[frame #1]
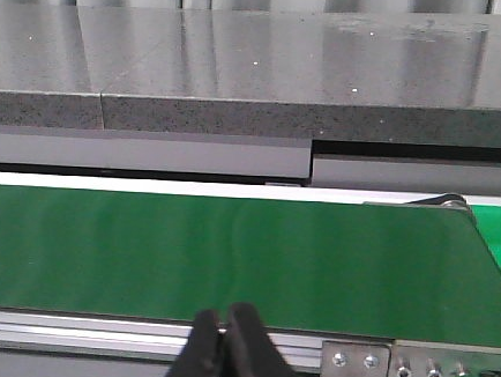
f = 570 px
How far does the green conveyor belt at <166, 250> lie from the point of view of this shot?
36.0 centimeters
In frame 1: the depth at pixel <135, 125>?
59.0 centimeters
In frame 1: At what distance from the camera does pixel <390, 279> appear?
33.9 centimeters
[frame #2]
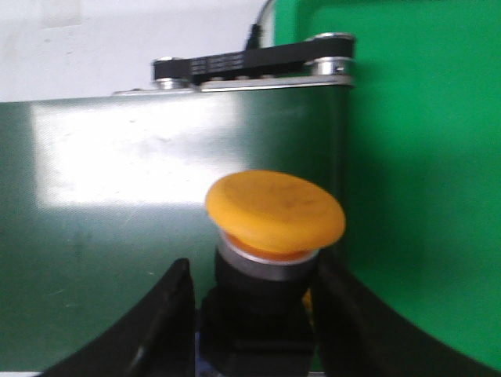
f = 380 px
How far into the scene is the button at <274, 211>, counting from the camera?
9.2 centimeters
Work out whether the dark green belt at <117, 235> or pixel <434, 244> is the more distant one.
pixel <434, 244>
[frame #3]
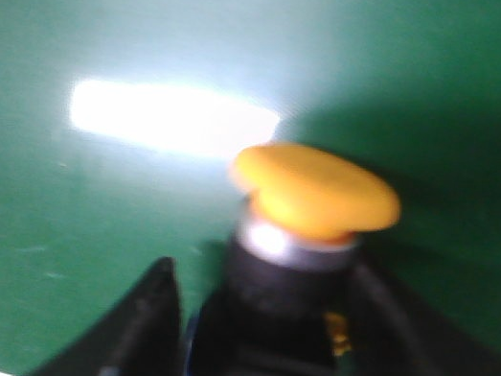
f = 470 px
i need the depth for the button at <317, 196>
9.8 centimeters
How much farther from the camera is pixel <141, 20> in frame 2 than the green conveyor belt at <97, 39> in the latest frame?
13.4 centimeters
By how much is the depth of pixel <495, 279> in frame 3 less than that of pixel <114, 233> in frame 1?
24.7 centimeters
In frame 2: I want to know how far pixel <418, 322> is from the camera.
26.3 centimeters
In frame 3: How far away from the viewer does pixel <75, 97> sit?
14.8 centimeters
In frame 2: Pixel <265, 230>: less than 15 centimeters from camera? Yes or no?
yes
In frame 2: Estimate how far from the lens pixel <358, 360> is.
7.3 centimeters
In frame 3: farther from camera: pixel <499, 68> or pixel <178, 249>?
pixel <178, 249>
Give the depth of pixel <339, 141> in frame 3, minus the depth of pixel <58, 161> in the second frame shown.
-7.7 centimeters
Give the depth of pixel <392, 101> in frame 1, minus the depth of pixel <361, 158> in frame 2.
30.7 centimeters
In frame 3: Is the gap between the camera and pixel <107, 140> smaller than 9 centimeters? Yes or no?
no
